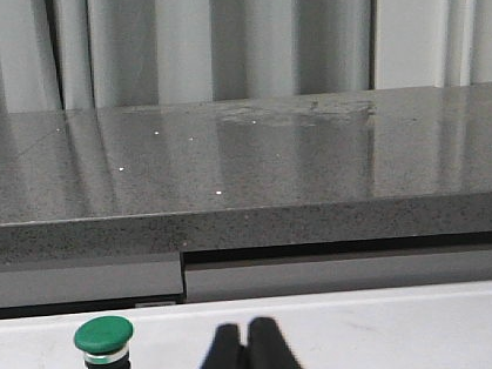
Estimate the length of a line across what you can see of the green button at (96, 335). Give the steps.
Physical size ≈ 3.7 cm
Endpoints: (75, 335), (132, 335)
Size in pixels = 132 - 75 = 57 px
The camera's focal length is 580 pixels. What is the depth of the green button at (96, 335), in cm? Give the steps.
Depth = focal length × physical size / size in pixels = 580 × 3.7 / 57 = 37.6 cm
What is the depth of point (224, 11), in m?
1.084
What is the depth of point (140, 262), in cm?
55.6
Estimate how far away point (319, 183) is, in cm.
58.1
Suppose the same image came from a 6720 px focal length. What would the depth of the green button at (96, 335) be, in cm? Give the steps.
Depth = focal length × physical size / size in pixels = 6720 × 3.7 / 57 = 436.2 cm
